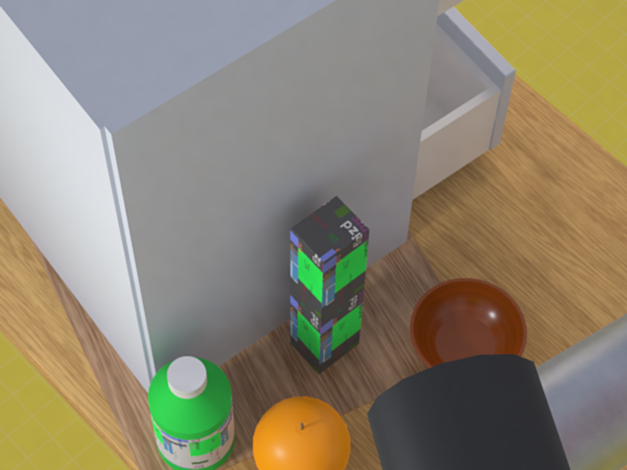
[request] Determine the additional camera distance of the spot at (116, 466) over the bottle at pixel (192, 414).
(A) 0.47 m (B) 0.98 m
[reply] (B) 0.98 m
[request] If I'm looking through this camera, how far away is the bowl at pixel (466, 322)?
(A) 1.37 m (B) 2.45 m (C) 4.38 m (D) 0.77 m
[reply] (A) 1.37 m
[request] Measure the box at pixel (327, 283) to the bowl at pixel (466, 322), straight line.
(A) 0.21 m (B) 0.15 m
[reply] (A) 0.21 m
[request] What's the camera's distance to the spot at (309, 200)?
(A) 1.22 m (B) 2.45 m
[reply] (A) 1.22 m
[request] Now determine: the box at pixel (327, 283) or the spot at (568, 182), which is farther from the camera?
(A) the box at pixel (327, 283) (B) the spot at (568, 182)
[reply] (B) the spot at (568, 182)
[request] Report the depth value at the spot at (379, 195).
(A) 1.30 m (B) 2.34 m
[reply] (A) 1.30 m
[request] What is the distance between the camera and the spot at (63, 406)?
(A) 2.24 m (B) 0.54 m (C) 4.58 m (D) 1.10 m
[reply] (A) 2.24 m
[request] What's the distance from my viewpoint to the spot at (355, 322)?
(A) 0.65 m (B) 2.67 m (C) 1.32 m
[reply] (C) 1.32 m
